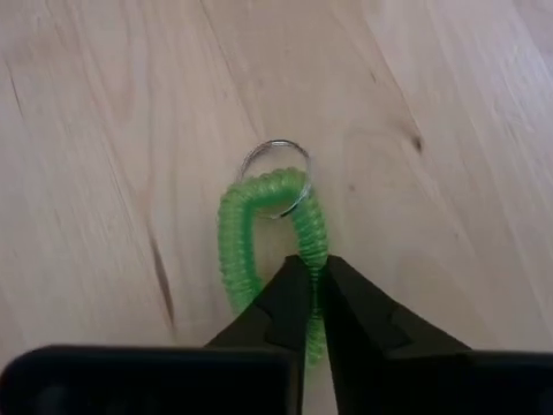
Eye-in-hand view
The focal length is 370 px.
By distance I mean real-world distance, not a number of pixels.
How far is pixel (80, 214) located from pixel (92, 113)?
3 centimeters
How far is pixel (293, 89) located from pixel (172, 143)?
4 centimeters
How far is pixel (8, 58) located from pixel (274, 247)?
11 centimeters
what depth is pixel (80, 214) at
12 centimeters
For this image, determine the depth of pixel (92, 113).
13 centimeters
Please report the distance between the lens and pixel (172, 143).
12 centimeters
